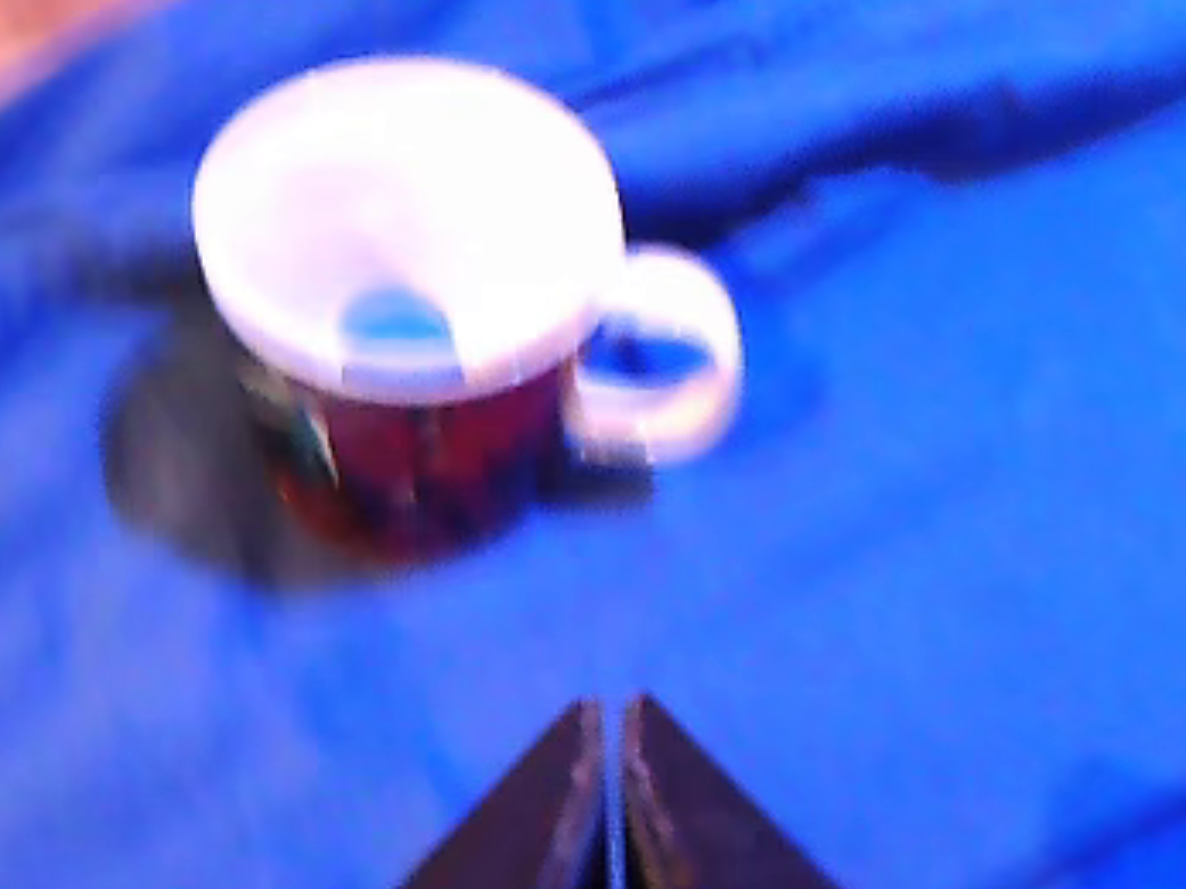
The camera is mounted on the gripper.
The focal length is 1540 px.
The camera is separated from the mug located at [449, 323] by 28.0 centimetres.
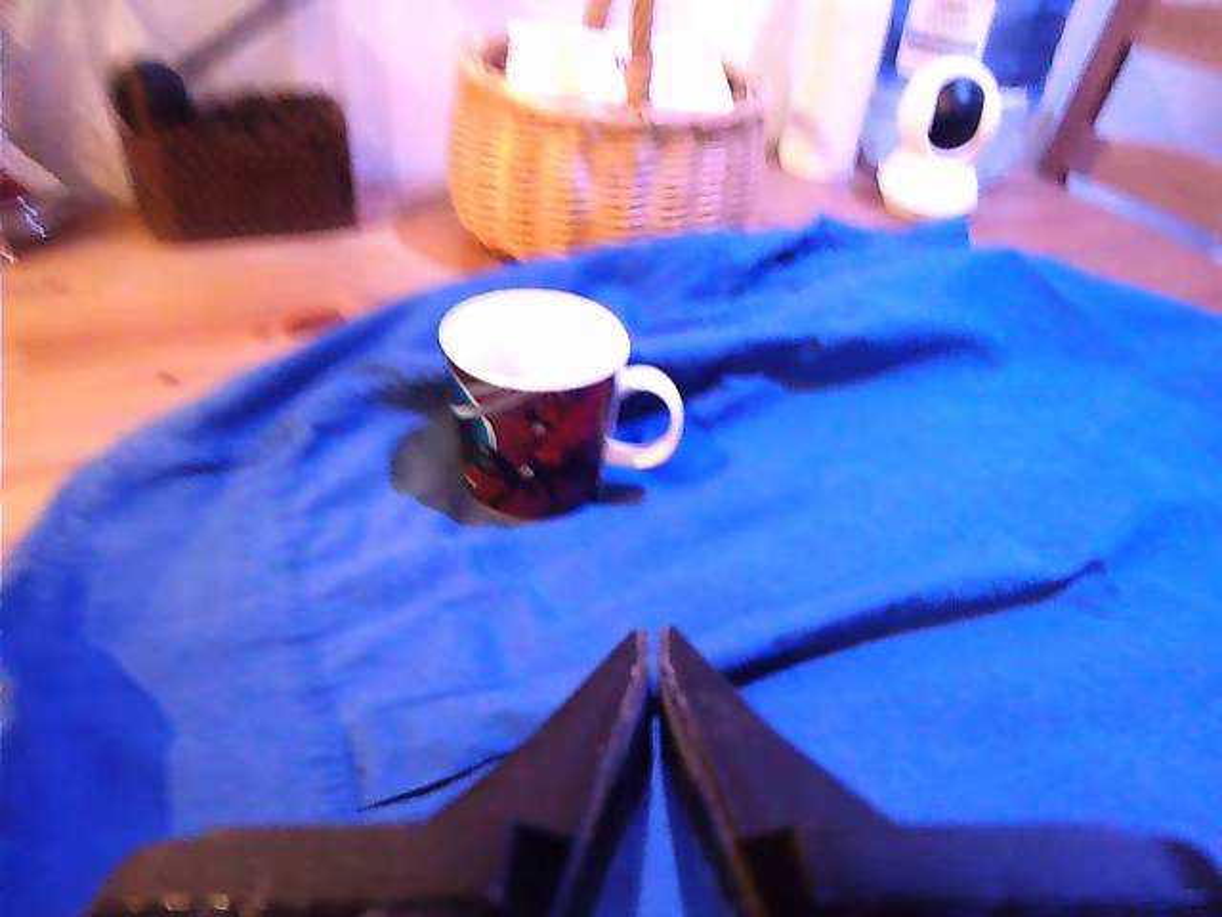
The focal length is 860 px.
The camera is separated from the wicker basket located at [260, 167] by 58.8 centimetres.
